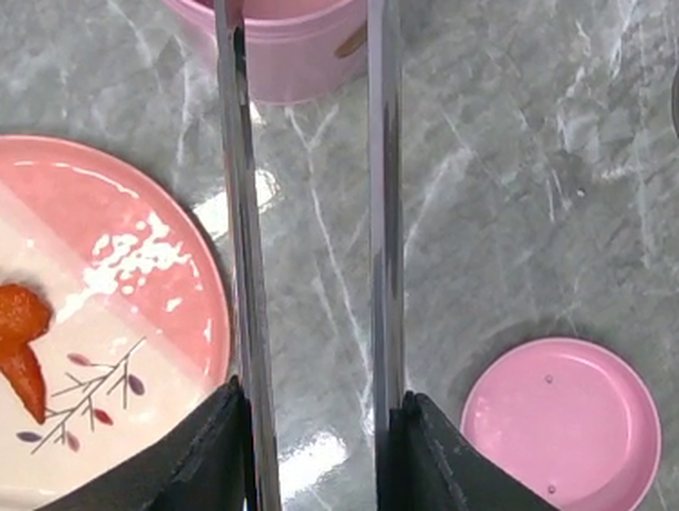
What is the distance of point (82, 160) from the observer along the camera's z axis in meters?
0.39

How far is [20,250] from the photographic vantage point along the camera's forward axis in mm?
388

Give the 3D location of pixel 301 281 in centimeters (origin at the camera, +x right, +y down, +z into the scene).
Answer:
(-2.1, 1.6, 40.4)

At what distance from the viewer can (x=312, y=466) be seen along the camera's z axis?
409mm

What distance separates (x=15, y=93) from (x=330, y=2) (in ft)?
0.58

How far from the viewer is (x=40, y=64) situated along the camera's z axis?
39.3 centimetres

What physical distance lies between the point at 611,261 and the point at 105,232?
0.29 meters

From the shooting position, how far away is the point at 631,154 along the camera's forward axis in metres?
0.41

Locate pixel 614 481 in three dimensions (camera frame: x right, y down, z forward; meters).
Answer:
(0.160, 0.131, 0.397)

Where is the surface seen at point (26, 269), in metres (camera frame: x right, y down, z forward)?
(-0.170, 0.008, 0.389)

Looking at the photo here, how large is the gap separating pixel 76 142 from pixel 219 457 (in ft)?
1.02

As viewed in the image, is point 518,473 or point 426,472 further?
point 518,473

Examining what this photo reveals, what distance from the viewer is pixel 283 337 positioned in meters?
0.41

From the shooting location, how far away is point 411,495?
0.12 meters

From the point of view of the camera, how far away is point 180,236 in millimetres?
390

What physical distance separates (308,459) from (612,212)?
0.23m

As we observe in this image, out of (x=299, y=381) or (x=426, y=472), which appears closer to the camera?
(x=426, y=472)

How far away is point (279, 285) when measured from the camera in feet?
1.32

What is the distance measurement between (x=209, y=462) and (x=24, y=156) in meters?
0.33

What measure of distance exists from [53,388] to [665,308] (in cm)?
35.6
